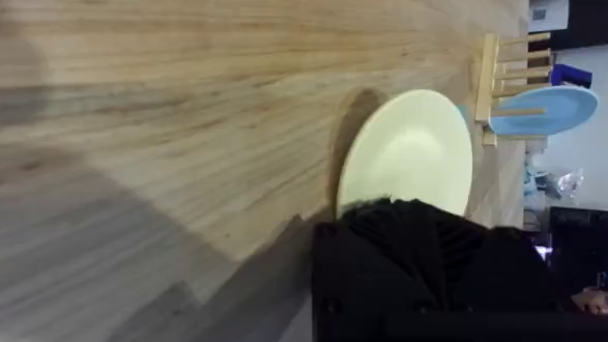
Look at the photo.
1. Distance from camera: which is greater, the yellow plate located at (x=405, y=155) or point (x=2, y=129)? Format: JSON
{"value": "yellow plate located at (x=405, y=155)"}
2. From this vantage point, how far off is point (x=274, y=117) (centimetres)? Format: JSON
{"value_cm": 14.8}
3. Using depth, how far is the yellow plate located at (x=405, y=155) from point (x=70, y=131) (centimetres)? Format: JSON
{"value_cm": 16.5}
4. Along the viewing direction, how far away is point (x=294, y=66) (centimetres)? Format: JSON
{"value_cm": 15.8}
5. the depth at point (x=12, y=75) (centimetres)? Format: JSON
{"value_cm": 7.8}
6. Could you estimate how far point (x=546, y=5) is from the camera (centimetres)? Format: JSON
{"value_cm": 208.7}
